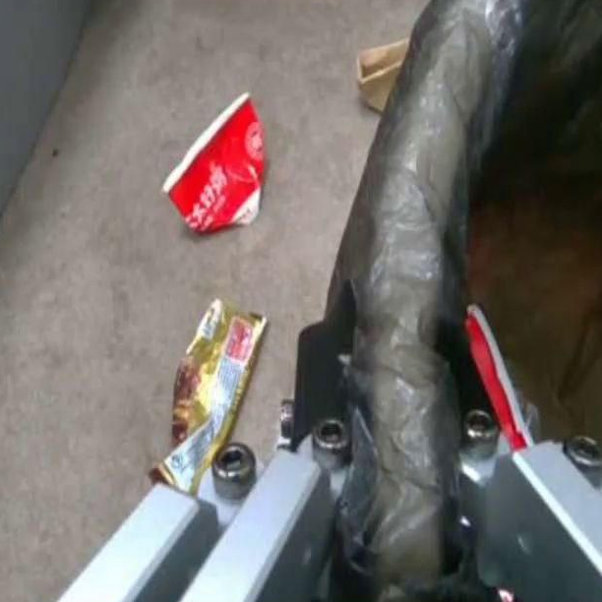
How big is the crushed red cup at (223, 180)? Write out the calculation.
True size ≈ 14.6 cm
Opposite edges: (185, 222), (263, 138)
Size in the image = √((263 - 185)² + (222 - 138)²) = 115 px
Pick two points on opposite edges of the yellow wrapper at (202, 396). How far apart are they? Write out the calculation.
True size ≈ 6.7 cm
Opposite edges: (174, 386), (237, 408)
Size in the image = √((237 - 174)² + (408 - 386)²) = 67 px
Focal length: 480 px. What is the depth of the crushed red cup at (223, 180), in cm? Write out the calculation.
Distance from the camera = focal length · true size / size in the image = 480 · 14.6 / 115 = 60.9 cm
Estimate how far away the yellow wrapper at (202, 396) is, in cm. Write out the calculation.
Distance from the camera = focal length · true size / size in the image = 480 · 6.7 / 67 = 48.0 cm
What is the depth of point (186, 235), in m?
0.636
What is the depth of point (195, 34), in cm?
90.0
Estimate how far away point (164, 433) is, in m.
0.493
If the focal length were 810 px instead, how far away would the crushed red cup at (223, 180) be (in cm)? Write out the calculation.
Distance from the camera = focal length · true size / size in the image = 810 · 14.6 / 115 = 102.8 cm
